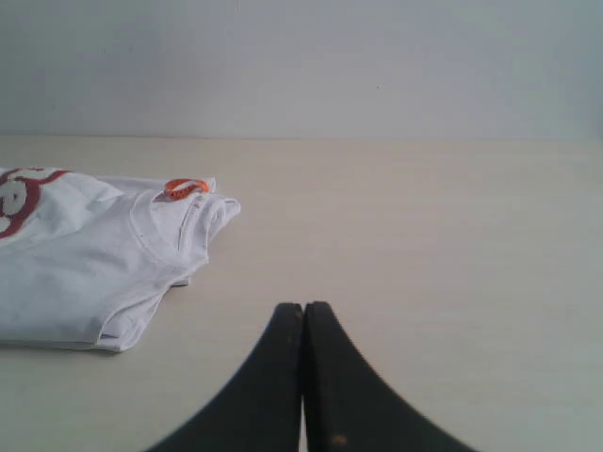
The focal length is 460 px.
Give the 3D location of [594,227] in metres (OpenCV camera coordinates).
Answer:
(0.324, 0.021, 0.514)

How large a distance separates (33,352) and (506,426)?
0.34m

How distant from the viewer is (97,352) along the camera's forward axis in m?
0.35

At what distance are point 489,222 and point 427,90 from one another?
22.3cm

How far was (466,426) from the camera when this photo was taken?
30.6 centimetres

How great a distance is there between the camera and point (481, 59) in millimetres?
615

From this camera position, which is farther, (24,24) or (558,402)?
(24,24)

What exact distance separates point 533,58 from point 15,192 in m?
0.63

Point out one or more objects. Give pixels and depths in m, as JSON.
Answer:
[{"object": "tag", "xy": [186, 186], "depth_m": 0.476}]

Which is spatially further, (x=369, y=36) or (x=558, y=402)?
(x=369, y=36)

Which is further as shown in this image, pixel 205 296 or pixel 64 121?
pixel 64 121

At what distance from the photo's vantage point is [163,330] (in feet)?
1.21

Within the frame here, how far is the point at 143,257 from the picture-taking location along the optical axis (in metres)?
0.40

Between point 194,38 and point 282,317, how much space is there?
58.2 centimetres

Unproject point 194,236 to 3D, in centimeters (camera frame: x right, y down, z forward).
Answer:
(-10.0, 2.7, 44.1)

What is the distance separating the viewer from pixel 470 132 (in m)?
0.69

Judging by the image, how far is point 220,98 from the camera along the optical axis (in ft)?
2.18

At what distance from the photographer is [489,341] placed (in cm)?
36.9
